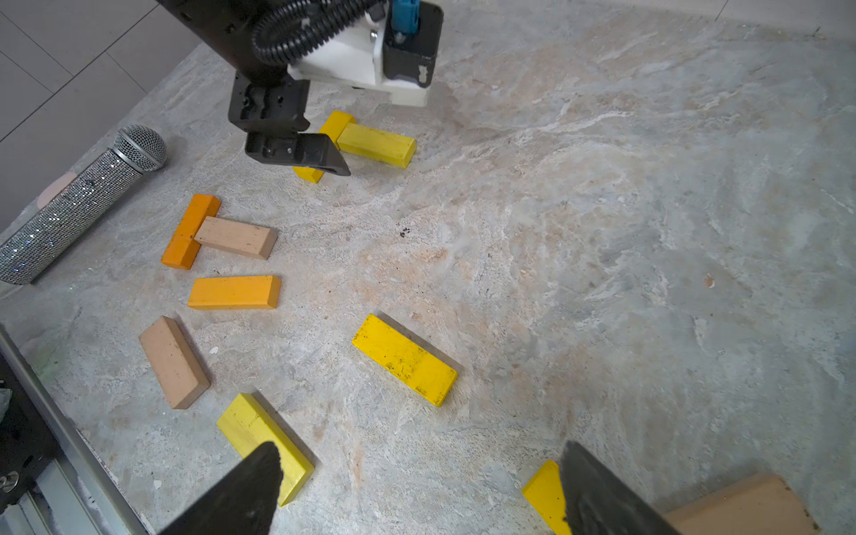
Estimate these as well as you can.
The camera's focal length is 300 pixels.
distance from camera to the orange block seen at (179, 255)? 34.1 centimeters
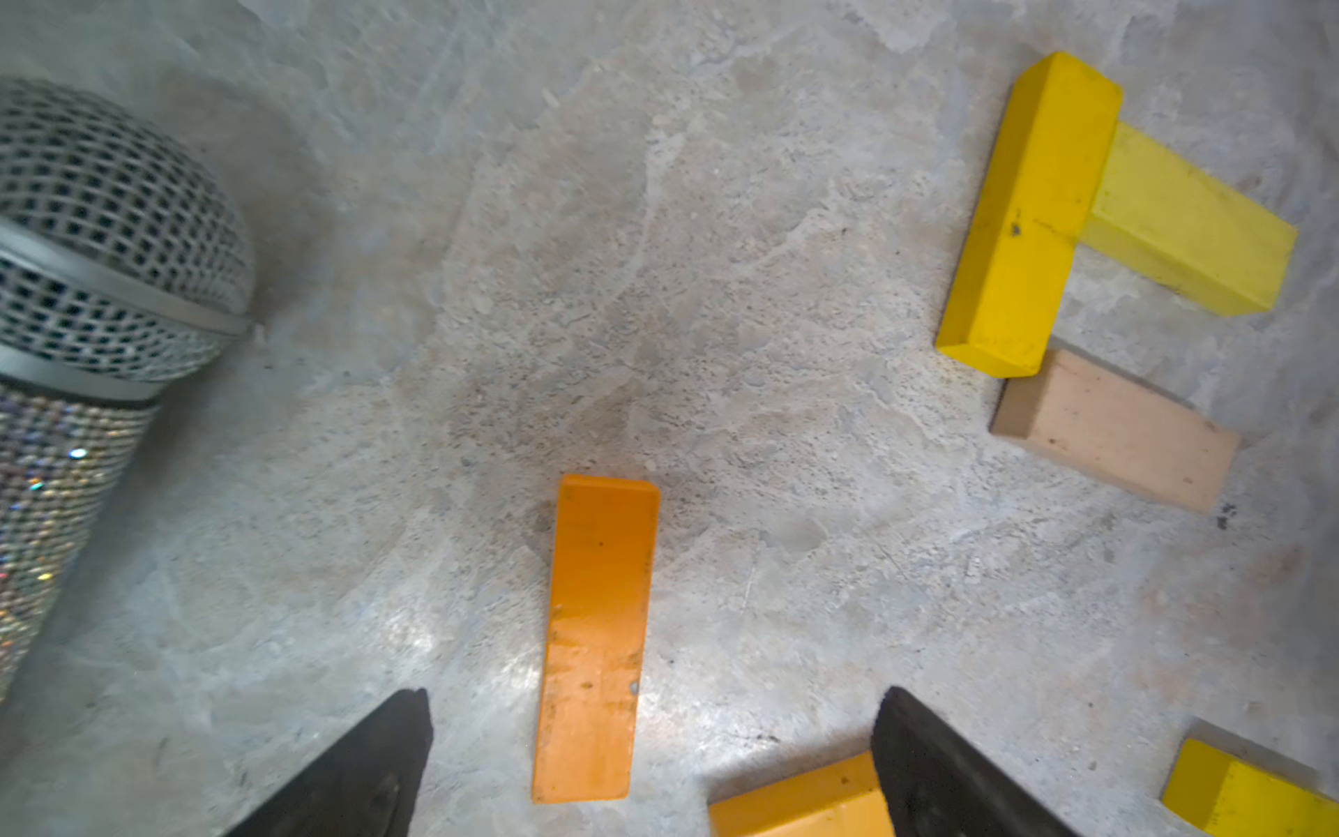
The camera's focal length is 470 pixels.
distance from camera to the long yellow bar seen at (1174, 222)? 15.6 centimeters
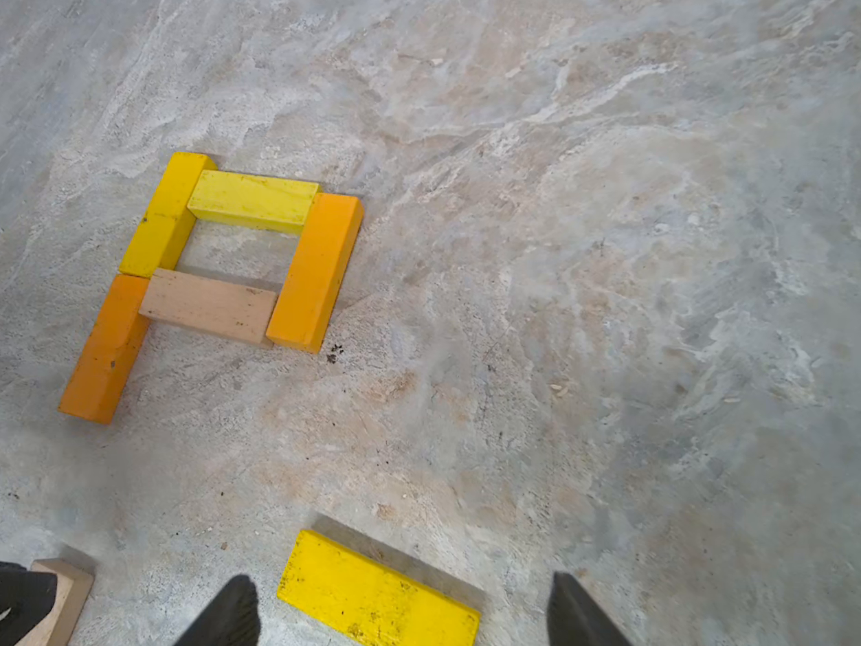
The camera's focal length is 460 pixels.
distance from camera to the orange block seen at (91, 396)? 28.1 centimeters
